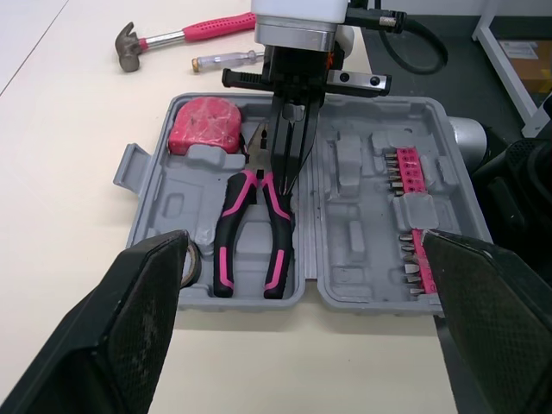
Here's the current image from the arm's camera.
Depth comparison of the spot at pixel <475, 363> and the spot at pixel <40, 35>: the farther is the spot at pixel <40, 35>.
The camera sees the spot at pixel <83, 228> at a depth of 10.1 in.
In camera coordinates, the spot at pixel <232, 313> has a depth of 8.7 in.
The camera sees the spot at pixel <260, 230> at a depth of 9.6 in.
Seen from the camera, the spot at pixel <56, 247> lies at a depth of 9.7 in.
From the lens, the spot at pixel <191, 249> is about 9.0 in away.
